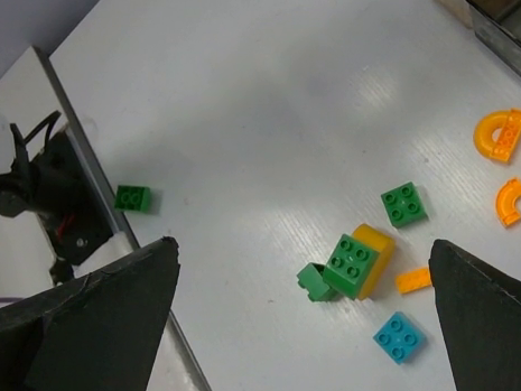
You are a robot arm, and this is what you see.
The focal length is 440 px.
Measuring each object's horizontal distance from the right edge of the image, which is farther, the orange curve or the lone green lego at (132,197)? -> the lone green lego
Asked which side of the orange curve the teal square is on, which answer would be a lie, left or right? -> right
Does moving the lone green lego at (132,197) leftward, as the camera sees it, eat into the gap between it and the green brick at (403,204)? -> no
Is the gripper's horizontal pixel coordinate larger or smaller than the teal square's, when x is measured from the right edge of the camera image? -> larger
Scanning the photo from its right edge to its left, does the centre come before or after the green brick at (403,204)? -> after
A puck slides from the orange arch horizontally toward the left border of the image. Will it go over the image's central vertical line? -> yes
